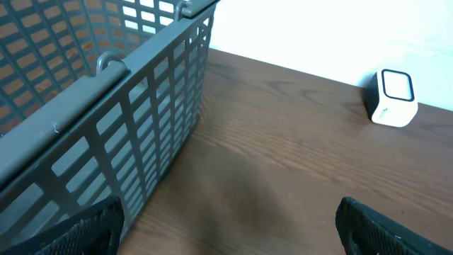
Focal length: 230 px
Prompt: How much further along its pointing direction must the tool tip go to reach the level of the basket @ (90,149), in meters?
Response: It's 0.059 meters.

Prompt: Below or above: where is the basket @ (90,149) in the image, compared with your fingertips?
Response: In the image, the basket @ (90,149) is above the fingertips.

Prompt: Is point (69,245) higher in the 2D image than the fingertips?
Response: No.

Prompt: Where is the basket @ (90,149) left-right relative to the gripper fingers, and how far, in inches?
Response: Something like 3.6 inches to the left.

